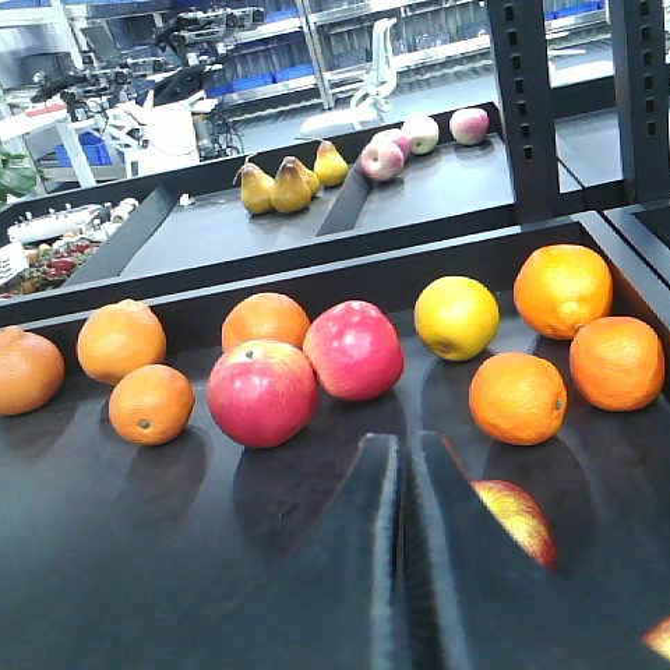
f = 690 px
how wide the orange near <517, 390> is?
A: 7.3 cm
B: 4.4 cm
A: 7.3 cm
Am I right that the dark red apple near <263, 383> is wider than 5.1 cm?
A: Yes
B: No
A: Yes
